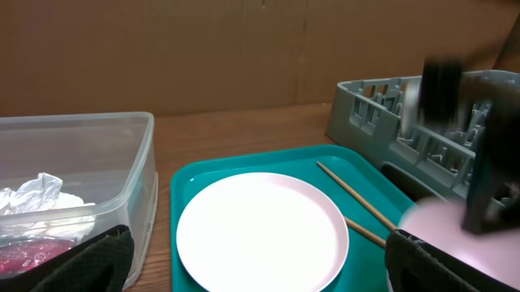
<question>What's the camera depth reading for the chopstick seen at 363,202? Report lengths in mm. Just the number.</question>
<answer>355</answer>
<question>Advance the TCP 200 mm along its approach direction: would it remain short of the plate seen at 262,234?</question>
<answer>Nope.</answer>
<question>Does the chopstick seen at 363,202 lie on the left-hand or right-hand side of the gripper?</question>
<answer>right</answer>
<question>Where is the plate seen at 262,234 left-right relative to the gripper fingers, and how far? Report lengths in mm.</question>
<answer>right by 3</answer>
